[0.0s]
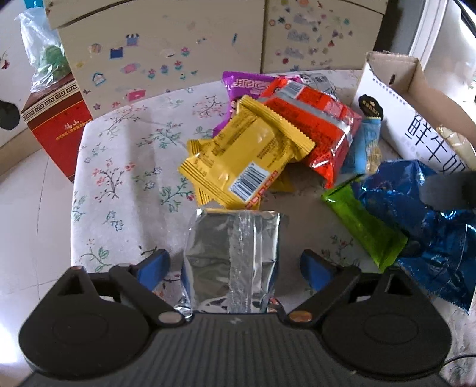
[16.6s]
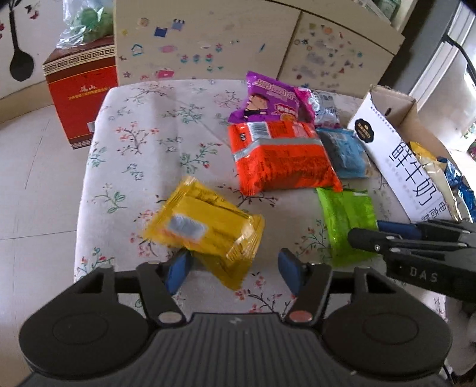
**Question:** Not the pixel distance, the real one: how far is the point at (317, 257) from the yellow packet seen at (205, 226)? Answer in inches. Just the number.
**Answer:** 4.0

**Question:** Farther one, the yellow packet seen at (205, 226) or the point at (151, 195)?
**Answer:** point at (151, 195)

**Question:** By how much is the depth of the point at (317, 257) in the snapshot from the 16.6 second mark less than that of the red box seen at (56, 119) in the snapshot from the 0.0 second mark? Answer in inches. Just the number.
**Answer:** 6.9

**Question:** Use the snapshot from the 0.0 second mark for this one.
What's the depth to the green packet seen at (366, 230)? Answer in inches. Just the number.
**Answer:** 6.0

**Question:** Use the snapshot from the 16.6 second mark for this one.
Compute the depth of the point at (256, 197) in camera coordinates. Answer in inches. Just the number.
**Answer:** 8.0

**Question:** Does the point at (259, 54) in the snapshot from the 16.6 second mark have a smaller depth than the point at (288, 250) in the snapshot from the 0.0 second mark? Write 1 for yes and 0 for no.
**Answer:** 0

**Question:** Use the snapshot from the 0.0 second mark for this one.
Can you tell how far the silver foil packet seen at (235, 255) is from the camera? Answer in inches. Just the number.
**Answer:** 4.8

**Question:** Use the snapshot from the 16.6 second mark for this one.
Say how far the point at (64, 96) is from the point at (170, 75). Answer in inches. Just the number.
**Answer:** 13.1

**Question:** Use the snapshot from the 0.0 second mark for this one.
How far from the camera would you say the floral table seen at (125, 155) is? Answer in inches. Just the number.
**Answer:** 8.2

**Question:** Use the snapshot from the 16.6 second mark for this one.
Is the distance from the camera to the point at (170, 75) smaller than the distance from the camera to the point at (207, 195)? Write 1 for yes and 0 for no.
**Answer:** 0

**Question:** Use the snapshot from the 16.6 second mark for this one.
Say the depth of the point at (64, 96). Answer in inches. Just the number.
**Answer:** 14.7

